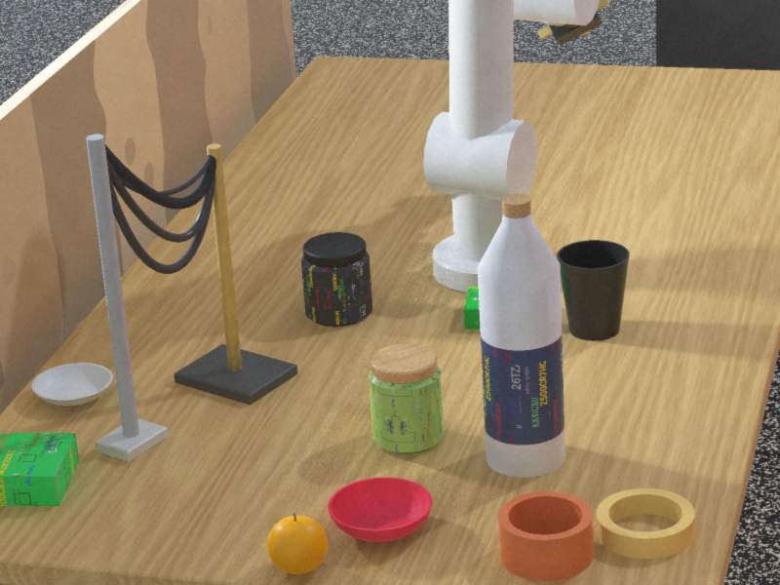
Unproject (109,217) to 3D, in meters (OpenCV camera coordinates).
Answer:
(-0.306, -0.081, 2.394)

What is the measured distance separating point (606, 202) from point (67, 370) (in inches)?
33.18

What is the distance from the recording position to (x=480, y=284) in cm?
233.9

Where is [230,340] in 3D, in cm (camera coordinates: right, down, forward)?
(-19.1, 5.8, 262.6)

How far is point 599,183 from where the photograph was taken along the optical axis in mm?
3153

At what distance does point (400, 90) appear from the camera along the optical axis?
3563mm

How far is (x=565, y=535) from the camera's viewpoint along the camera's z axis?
2195 mm

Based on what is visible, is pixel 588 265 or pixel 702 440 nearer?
pixel 702 440

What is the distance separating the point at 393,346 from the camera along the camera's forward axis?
2.477 meters

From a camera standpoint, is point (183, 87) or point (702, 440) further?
point (183, 87)

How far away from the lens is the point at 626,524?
2.301 m

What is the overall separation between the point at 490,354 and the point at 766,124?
112.4 centimetres

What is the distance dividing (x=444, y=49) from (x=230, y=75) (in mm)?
2316

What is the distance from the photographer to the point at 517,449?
238.9 cm

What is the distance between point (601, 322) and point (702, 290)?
19.6 centimetres

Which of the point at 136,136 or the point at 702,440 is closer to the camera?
the point at 702,440

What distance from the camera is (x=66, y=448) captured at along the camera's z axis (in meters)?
2.443
